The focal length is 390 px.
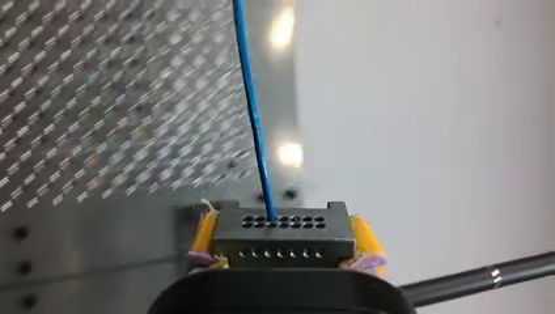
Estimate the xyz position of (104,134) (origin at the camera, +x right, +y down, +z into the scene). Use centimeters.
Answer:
(-15.5, -3.0, 35.0)

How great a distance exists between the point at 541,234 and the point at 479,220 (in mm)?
108

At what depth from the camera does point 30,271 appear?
1.120 feet

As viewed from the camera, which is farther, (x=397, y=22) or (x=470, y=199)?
(x=470, y=199)

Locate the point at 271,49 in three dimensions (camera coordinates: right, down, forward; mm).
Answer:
(-7, -115, 381)

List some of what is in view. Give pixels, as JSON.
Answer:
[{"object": "blue cable", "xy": [253, 111]}, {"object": "black connector", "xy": [284, 233]}]

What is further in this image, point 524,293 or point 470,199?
point 524,293

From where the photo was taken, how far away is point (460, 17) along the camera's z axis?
17.38 inches

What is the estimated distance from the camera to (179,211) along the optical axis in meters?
0.370

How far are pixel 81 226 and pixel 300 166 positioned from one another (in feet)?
0.684

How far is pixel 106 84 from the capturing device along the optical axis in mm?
348

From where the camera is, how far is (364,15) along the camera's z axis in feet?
1.347

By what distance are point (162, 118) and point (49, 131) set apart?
0.309ft

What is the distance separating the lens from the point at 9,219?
33.5cm

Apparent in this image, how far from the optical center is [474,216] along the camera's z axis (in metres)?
0.475

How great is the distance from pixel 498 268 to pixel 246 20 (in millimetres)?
433

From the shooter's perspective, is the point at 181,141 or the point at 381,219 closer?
the point at 181,141

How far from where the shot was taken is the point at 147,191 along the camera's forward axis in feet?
1.188
